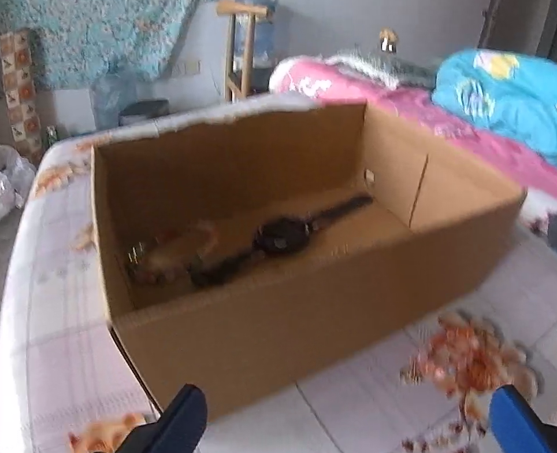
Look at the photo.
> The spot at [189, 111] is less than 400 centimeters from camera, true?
Yep.
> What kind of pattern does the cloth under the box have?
It has orange-brown flowers on a pale background with faint checked lines.
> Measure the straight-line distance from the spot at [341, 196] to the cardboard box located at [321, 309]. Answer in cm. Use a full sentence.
The actual distance between the spot at [341, 196] and the cardboard box located at [321, 309] is close to 26.0 centimeters.
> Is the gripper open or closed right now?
It's open.
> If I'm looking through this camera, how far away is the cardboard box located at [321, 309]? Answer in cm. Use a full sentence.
The cardboard box located at [321, 309] appears at a camera distance of 18.2 centimeters.
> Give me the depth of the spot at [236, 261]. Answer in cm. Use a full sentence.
The distance between the lens and the spot at [236, 261] is 31.6 centimeters.
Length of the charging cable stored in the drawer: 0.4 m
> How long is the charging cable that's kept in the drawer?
0.4 m
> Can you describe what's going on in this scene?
An open cardboard box sits on a surface covered with a flowery cloth, with a black watch and another blurry, loop-shaped item inside. The tips of a gripper show at the bottom edge. Behind the box are pink and blue bedding, a wooden stand or chair, and a teal patterned fabric hanging by the wall.
